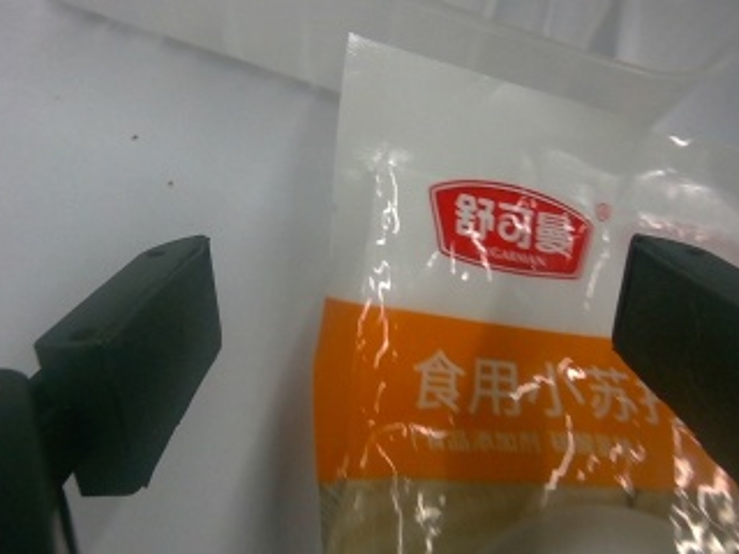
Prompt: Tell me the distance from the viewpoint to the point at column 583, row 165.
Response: about 15.2 cm

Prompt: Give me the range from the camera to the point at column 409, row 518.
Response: about 9.6 cm

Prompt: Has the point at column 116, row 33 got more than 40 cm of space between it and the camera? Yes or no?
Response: no

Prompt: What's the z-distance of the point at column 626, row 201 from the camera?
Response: about 15.4 cm

